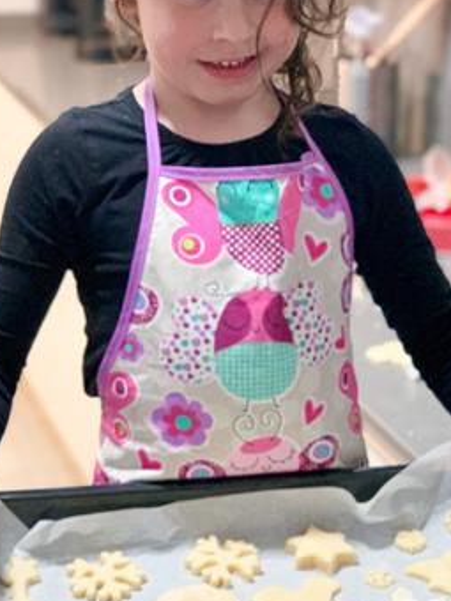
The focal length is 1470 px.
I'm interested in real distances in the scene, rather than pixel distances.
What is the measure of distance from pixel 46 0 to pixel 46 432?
894 millimetres

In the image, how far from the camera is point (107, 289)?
1108mm

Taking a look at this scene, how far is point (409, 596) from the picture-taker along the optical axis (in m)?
1.03

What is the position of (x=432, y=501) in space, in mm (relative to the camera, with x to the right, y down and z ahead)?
(158, 153, 1110)

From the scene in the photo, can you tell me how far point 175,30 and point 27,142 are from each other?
1523 mm

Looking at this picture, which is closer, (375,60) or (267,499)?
(267,499)

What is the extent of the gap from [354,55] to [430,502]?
1.39 m

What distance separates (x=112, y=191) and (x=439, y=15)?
134cm

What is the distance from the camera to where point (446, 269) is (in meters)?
1.92

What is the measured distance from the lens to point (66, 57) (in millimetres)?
2833

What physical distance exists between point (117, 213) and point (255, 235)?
10 centimetres

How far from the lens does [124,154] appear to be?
110cm

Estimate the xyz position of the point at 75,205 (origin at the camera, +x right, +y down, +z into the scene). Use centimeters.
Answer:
(-11, -7, 109)

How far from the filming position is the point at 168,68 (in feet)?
3.44

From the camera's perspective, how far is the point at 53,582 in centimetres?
103

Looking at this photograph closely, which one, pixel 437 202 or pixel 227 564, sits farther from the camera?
pixel 437 202

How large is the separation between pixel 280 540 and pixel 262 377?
0.12 metres

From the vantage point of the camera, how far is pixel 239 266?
1100 mm

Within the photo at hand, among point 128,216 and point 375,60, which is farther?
point 375,60

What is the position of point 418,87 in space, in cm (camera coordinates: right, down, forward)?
(31, -34, 238)

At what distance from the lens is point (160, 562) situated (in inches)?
41.8
